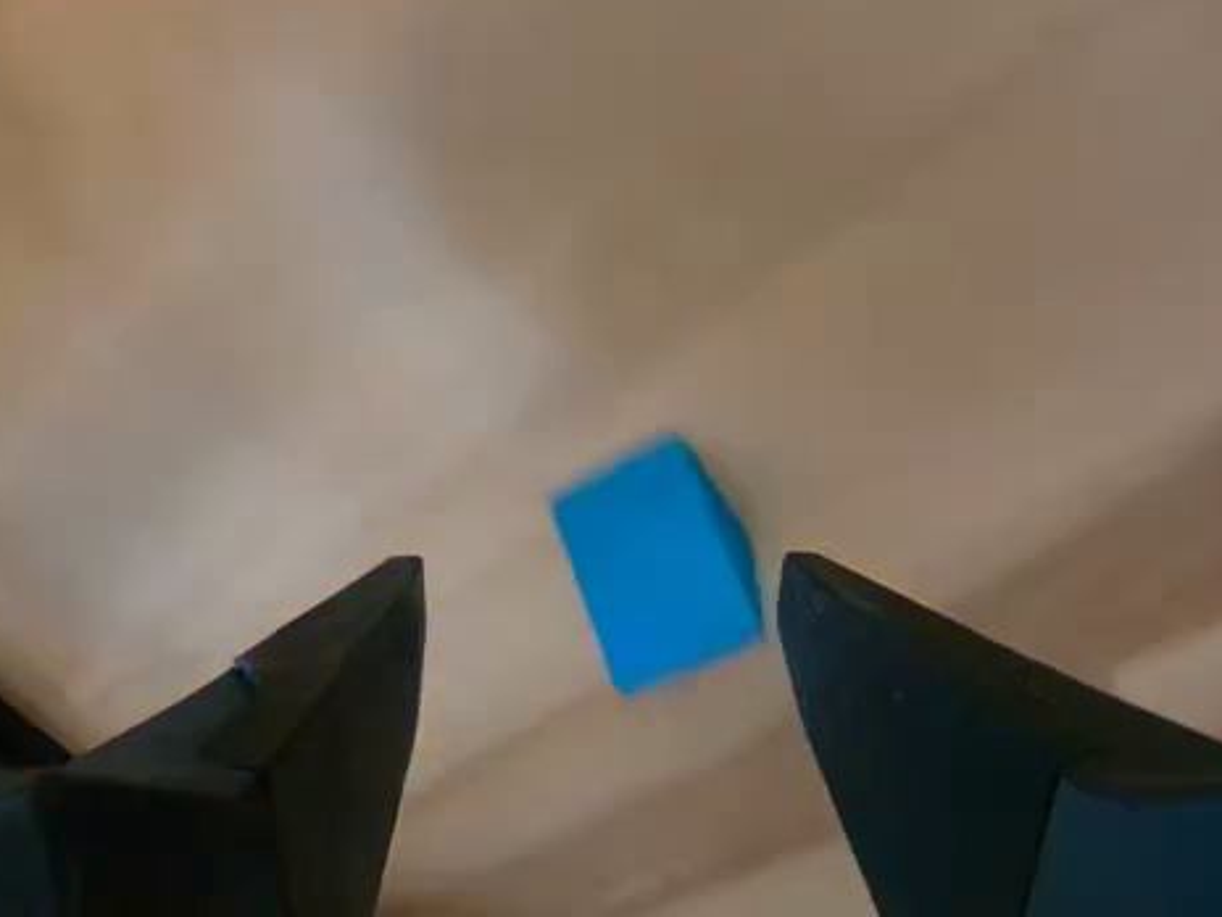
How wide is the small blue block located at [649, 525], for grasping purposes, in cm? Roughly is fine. 3 cm
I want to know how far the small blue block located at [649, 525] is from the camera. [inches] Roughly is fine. 6 in
